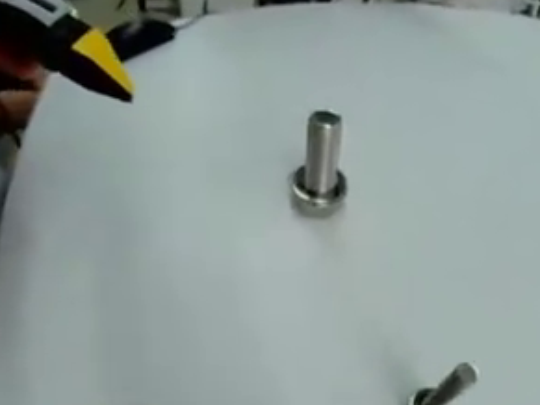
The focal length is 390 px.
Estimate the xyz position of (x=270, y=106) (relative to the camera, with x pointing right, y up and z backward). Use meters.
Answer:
(-0.002, 0.085, -0.346)

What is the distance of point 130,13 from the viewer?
2630 mm

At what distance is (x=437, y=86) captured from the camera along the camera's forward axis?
0.382m

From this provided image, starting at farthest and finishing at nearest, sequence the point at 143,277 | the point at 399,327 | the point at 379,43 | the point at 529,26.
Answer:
1. the point at 529,26
2. the point at 379,43
3. the point at 143,277
4. the point at 399,327

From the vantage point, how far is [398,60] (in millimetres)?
424

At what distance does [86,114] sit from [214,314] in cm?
26.7

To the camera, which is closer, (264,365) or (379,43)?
(264,365)

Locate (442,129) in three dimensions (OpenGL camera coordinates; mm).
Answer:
(151, 69, -324)

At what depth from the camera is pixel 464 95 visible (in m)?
0.372

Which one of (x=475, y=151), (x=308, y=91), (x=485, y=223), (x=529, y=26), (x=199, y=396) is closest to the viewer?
(x=199, y=396)

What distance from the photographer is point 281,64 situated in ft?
1.343

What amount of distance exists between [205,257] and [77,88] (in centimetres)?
30.6

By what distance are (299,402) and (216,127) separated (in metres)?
0.230

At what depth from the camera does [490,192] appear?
26.7 cm

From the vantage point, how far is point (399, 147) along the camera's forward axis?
0.304 meters

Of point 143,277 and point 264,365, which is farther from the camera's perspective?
point 143,277

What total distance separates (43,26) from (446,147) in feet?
1.012

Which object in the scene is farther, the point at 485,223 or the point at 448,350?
the point at 485,223

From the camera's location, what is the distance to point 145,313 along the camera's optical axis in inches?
8.15

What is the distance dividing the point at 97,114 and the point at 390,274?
30.8 cm

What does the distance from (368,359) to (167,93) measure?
0.307m

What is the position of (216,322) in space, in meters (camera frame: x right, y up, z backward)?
(-0.030, -0.063, -0.202)

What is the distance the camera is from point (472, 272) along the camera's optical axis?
21.7 cm
